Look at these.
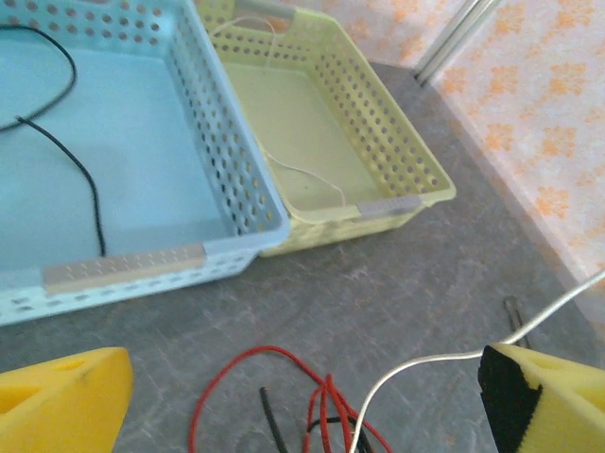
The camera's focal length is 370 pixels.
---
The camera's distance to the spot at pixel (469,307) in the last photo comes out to 42 cm.
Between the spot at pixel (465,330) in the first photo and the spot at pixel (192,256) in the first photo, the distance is 32 cm.
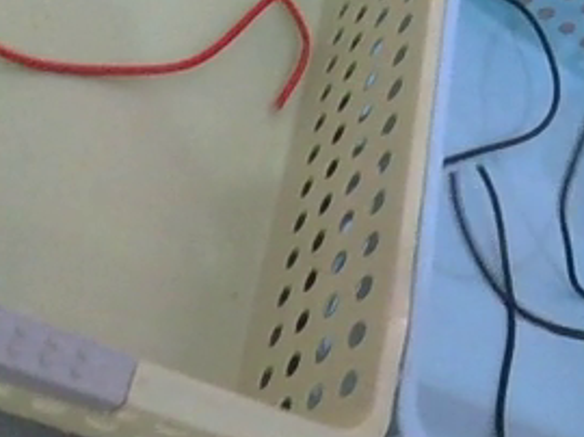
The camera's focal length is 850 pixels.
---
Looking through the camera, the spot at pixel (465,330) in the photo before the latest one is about 40 cm away.
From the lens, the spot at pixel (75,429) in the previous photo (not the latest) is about 7 cm away.
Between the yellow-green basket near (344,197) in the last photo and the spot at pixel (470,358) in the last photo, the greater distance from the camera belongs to the spot at pixel (470,358) in the last photo.
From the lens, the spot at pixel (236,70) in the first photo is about 46 cm away.
